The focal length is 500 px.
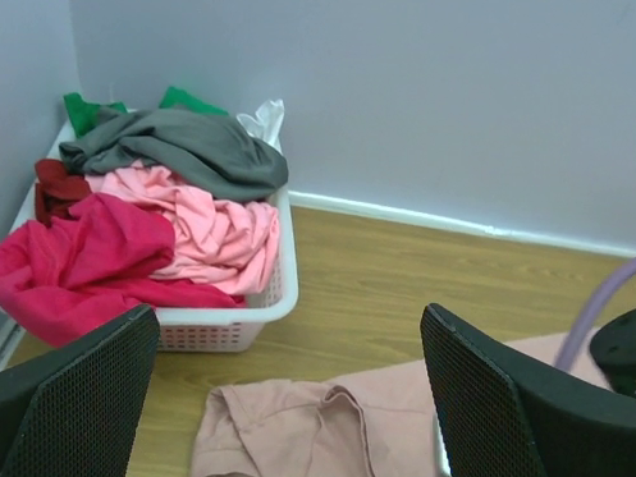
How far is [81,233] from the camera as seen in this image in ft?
1.44

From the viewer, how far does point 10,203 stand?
0.53 m

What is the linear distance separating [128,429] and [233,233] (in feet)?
1.23

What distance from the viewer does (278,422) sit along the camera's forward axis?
0.46 m

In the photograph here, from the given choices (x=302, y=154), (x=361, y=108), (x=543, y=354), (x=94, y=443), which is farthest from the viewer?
(x=302, y=154)

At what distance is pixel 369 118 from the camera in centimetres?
68.8

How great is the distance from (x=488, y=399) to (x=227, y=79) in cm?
63.0

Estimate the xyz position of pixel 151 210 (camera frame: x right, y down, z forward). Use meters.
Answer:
(-0.163, -0.028, 0.489)

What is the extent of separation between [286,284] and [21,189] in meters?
0.32

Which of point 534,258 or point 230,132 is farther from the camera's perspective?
point 534,258

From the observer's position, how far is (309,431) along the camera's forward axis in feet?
1.50

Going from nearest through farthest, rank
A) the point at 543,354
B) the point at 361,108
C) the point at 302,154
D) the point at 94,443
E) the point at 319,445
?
the point at 94,443
the point at 319,445
the point at 543,354
the point at 361,108
the point at 302,154

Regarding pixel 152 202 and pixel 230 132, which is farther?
pixel 230 132

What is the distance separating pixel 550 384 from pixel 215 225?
429 millimetres

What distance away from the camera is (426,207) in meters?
0.78

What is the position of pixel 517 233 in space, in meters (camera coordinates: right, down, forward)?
(0.314, -0.008, 0.794)

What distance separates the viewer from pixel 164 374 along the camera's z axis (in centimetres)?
49.1

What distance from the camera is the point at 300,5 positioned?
1.953ft

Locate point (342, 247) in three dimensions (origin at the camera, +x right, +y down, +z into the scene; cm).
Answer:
(3.3, 1.2, 68.7)

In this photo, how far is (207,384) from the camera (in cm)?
49.1

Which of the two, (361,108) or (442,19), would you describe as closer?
(442,19)

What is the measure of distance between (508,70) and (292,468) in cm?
53.1

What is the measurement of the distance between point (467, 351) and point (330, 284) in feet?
1.71
